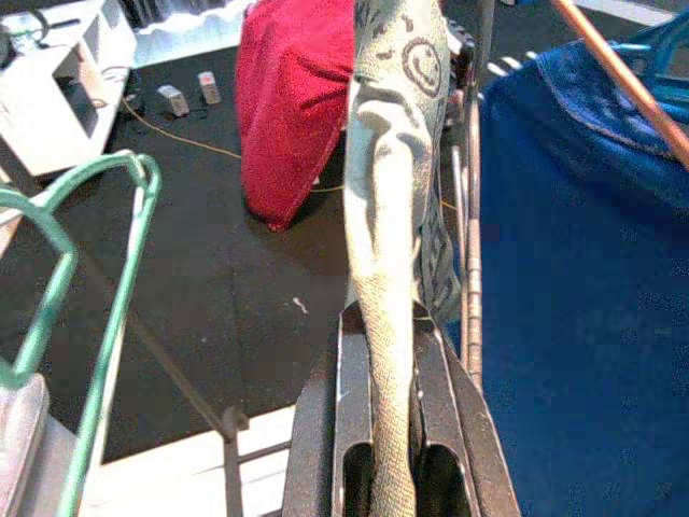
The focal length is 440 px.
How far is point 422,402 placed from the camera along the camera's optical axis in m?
0.070

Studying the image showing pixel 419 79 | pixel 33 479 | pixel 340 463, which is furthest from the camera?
pixel 33 479

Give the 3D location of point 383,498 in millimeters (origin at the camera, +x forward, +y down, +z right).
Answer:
(69, 38, 6)

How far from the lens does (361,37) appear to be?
107mm

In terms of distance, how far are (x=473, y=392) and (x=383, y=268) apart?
0.084 ft

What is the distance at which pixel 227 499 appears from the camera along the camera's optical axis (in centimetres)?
83.0

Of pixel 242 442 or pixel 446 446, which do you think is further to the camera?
pixel 242 442

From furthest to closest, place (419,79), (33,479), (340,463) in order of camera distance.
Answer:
(33,479) → (419,79) → (340,463)

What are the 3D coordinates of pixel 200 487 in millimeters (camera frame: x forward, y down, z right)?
(864, 457, -288)

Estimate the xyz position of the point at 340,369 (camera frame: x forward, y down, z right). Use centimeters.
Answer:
(7.5, 1.9, -0.1)

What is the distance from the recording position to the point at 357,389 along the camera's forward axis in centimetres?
7.2

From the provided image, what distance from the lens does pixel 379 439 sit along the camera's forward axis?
0.233ft

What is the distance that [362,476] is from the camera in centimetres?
6.7

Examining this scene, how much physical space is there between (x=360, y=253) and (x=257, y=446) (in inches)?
36.52

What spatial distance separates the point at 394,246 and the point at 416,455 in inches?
1.38

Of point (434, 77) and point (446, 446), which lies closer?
point (446, 446)

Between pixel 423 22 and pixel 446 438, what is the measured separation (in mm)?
92

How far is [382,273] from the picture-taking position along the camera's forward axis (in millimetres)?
79

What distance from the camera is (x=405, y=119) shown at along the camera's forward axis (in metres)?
0.097

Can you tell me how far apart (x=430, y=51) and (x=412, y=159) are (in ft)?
0.102

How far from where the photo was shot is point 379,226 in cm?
8.2

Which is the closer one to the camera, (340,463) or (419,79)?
(340,463)

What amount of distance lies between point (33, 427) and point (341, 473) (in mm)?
875
